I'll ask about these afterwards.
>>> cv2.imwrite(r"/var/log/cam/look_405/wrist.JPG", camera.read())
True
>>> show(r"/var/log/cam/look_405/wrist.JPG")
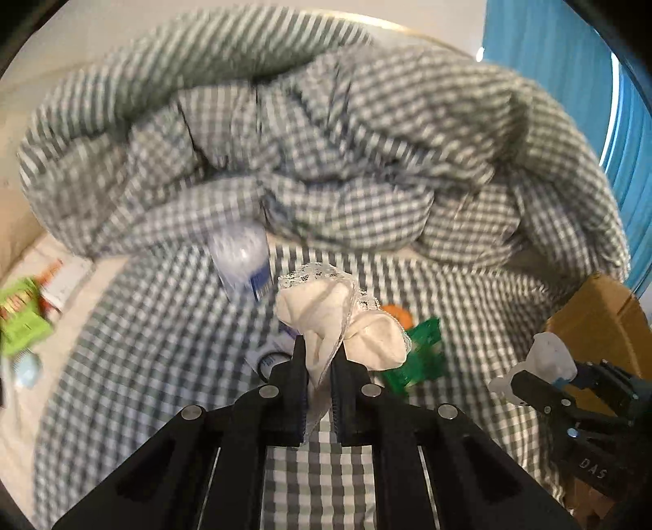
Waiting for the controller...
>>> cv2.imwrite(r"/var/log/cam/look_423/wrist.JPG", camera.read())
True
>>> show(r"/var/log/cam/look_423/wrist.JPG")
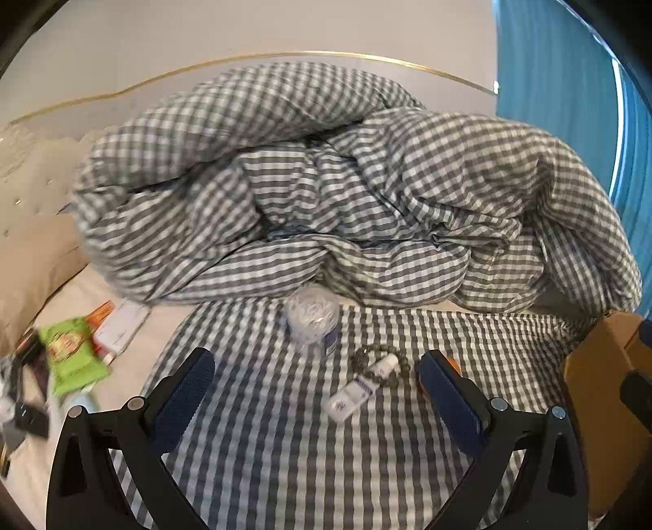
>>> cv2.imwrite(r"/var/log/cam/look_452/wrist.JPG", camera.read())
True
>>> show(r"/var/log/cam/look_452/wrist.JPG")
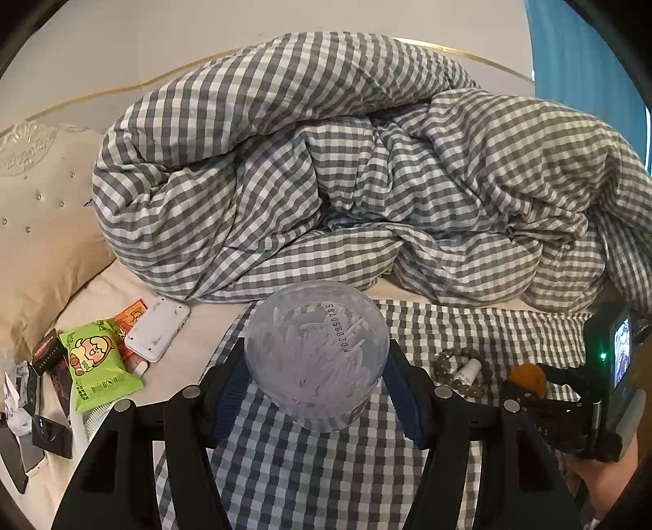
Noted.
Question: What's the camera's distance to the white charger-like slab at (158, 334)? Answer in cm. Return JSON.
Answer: {"value_cm": 29.2}

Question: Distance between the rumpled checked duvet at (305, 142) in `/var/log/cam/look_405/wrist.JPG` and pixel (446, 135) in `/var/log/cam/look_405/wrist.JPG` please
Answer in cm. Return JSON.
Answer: {"value_cm": 18.9}

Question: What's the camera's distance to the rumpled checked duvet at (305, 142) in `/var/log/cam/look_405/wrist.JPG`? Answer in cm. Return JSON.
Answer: {"value_cm": 30.0}

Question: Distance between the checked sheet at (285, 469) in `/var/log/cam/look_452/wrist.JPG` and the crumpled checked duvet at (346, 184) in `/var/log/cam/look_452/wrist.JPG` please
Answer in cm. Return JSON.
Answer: {"value_cm": 33.4}

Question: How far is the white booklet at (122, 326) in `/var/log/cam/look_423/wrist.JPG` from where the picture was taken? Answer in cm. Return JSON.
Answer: {"value_cm": 31.3}

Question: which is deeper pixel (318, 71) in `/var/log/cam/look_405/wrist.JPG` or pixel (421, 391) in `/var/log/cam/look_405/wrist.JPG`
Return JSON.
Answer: {"value": "pixel (318, 71) in `/var/log/cam/look_405/wrist.JPG`"}

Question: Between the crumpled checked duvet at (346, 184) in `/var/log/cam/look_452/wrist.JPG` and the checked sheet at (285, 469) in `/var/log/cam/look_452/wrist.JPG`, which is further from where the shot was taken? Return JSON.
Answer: {"value": "crumpled checked duvet"}

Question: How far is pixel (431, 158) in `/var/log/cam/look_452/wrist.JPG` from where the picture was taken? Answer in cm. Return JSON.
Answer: {"value_cm": 27.8}

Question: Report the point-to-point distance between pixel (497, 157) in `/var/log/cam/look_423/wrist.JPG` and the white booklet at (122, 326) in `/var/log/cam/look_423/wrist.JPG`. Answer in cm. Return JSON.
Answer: {"value_cm": 61.3}

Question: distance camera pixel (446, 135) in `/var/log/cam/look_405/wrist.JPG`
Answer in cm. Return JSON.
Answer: {"value_cm": 25.8}

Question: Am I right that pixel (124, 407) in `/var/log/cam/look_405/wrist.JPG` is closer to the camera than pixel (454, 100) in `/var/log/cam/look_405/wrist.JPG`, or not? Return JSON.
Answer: {"value": true}

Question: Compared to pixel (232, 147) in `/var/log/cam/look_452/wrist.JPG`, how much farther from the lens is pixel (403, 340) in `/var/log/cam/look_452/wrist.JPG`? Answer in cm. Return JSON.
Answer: {"value_cm": 5.1}

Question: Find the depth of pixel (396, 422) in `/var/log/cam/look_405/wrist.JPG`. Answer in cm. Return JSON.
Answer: {"value_cm": 6.4}

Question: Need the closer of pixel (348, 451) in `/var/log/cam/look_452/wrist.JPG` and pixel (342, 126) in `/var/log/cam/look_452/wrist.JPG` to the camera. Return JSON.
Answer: {"value": "pixel (348, 451) in `/var/log/cam/look_452/wrist.JPG`"}

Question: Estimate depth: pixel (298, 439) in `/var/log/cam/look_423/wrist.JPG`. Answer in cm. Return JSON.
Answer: {"value_cm": 22.9}

